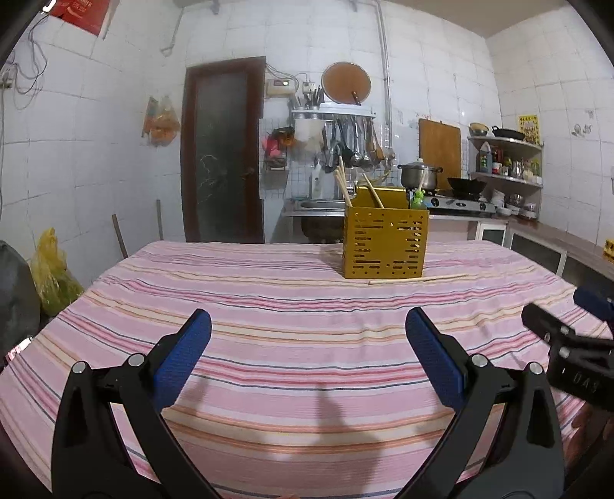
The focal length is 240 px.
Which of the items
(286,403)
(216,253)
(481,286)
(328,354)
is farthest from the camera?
(216,253)

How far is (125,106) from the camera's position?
1.023 meters

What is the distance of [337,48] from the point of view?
136.4 centimetres

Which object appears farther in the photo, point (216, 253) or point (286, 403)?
point (216, 253)

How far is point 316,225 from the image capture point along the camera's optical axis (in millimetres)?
1259

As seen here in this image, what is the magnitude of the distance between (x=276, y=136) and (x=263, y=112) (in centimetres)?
23.7

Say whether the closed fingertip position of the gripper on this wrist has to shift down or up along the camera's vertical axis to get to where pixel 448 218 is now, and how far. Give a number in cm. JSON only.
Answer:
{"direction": "up", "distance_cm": 18.4}

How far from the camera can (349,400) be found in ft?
0.568

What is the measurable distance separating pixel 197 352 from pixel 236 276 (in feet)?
1.077

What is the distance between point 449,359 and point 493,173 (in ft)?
7.117

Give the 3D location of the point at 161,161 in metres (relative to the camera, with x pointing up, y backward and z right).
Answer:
(0.666, -1.552, -1.162)

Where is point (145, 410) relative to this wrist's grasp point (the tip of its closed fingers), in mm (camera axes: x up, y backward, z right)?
(-10, 90, -43)

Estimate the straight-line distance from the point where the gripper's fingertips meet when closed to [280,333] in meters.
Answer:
0.159

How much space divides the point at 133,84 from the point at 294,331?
187.2 centimetres

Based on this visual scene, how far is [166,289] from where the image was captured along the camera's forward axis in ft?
1.129

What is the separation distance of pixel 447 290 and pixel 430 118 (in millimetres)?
1797

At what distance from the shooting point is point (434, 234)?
1.267 metres

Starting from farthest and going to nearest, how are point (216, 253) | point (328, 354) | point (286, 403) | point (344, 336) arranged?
1. point (216, 253)
2. point (344, 336)
3. point (328, 354)
4. point (286, 403)

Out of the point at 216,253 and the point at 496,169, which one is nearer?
the point at 216,253

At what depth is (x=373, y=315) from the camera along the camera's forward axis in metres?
0.302

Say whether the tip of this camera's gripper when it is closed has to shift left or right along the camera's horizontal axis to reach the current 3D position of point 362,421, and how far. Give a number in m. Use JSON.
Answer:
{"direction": "right", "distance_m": 0.045}

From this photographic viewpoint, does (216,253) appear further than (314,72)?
No

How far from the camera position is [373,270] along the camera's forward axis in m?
0.417

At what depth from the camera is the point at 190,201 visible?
1671mm

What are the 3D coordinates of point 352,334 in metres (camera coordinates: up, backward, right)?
(-0.107, -0.267, 0.055)

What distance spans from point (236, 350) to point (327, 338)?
105mm

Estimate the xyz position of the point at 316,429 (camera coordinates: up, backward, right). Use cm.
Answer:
(-14.4, -14.4, 0.7)
